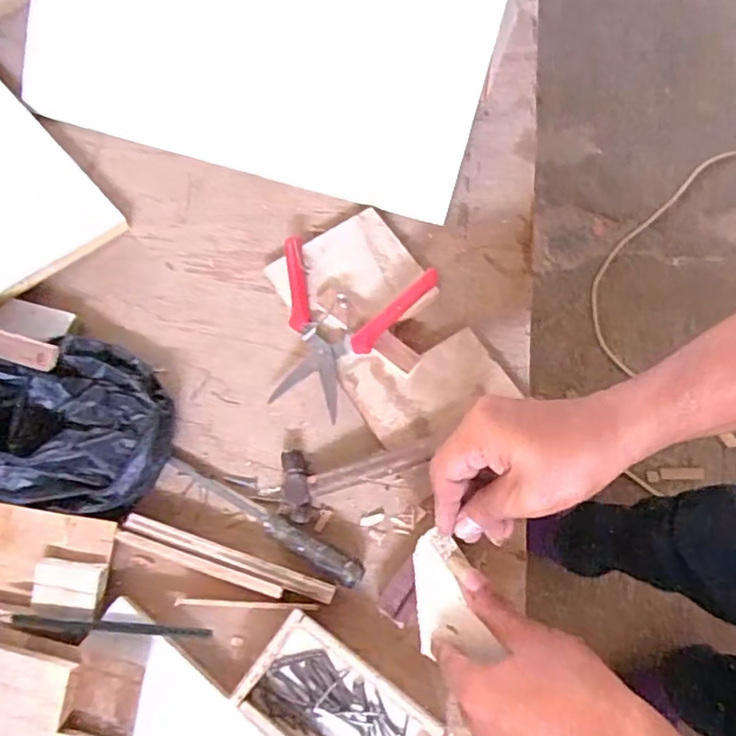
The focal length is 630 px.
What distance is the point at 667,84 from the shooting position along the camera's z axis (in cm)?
146.9

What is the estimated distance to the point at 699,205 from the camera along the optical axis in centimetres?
138.3

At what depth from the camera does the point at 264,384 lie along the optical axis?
0.582 metres

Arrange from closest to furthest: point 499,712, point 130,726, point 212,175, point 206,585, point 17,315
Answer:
point 499,712 < point 130,726 < point 206,585 < point 17,315 < point 212,175

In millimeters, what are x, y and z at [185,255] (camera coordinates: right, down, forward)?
(-184, -113, 630)

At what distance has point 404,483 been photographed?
54.0 centimetres

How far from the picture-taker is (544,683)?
366 mm

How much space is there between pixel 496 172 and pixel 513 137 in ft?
0.166

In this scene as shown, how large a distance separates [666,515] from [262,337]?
44.4cm

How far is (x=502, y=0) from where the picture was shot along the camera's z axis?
584 mm

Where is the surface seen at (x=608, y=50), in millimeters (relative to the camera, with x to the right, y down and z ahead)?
(576, -758, 1499)

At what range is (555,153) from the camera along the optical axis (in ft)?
4.512

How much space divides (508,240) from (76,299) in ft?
1.398

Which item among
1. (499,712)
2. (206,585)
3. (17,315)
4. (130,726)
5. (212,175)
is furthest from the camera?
(212,175)

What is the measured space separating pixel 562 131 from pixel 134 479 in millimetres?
1252

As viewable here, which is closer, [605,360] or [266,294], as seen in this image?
[266,294]

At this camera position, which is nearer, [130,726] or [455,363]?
[130,726]

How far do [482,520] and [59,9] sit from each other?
2.269ft

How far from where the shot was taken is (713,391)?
1.205 feet

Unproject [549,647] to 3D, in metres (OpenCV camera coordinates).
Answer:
(0.110, 0.170, 0.381)

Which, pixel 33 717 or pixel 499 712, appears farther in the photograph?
pixel 33 717

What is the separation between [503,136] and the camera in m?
0.664

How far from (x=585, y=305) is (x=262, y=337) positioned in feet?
3.173
